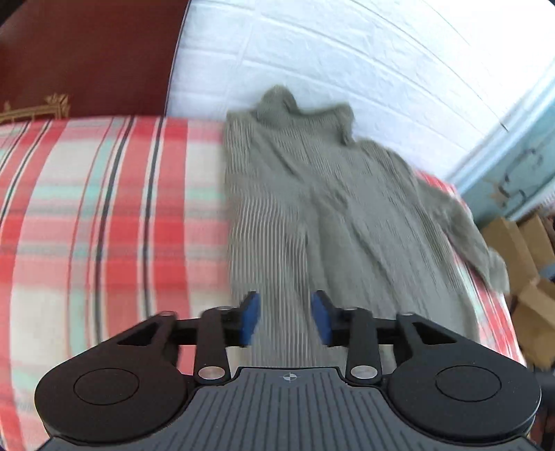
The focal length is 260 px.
(1) From the camera, how far is pixel x=409, y=393 (inches)? Round it. Return JSON.
Solution: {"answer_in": 2}
(2) Tell me the distance between the camera and pixel x=298, y=352. Measure in inches. Round it. Return JSON.
Solution: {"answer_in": 8}
(3) Report the depth value at pixel x=420, y=393. Measure in inches. Round it. Return JSON.
Solution: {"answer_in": 2}
